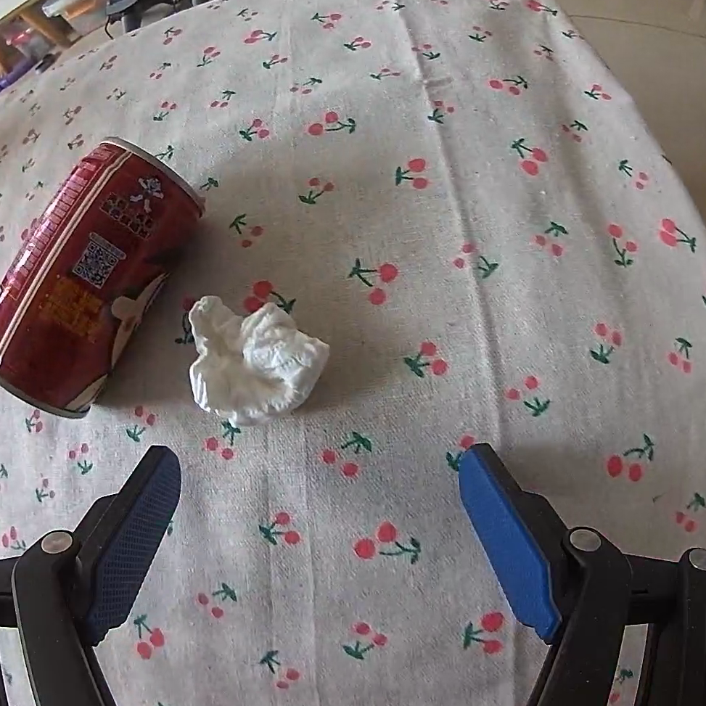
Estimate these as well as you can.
### With the gripper at the image centre, which of its sides is less likely to bump the tin can @ (110, 234), left or right?
right

### Should a person facing the camera turn right to look at the tin can @ (110, 234)?
yes

### If you scatter-plot the objects' pixel coordinates on matplotlib's default y-up axes without inverting them, which of the tin can @ (110, 234) or the white tissue @ (255, 368) is plotted higher?
the white tissue

